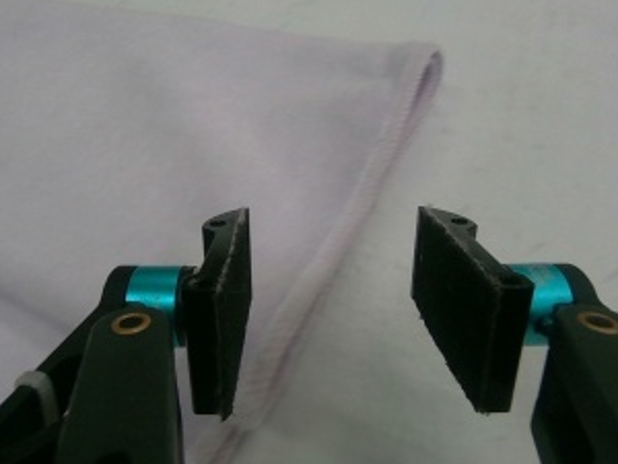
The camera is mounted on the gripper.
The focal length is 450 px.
| distance from camera to point 48,104 | 238mm |
| point 561,359/point 75,277 closer to camera | Point 561,359 |
| nearer the camera, point 505,304 or point 435,442 | Point 505,304 |
| Euclidean distance point 93,104 to point 561,359 | 241mm |
| 3D dist point 75,277 to point 373,225 | 113mm |
| point 48,104–point 435,442 distance | 247mm |
| range to point 373,225 | 162mm |
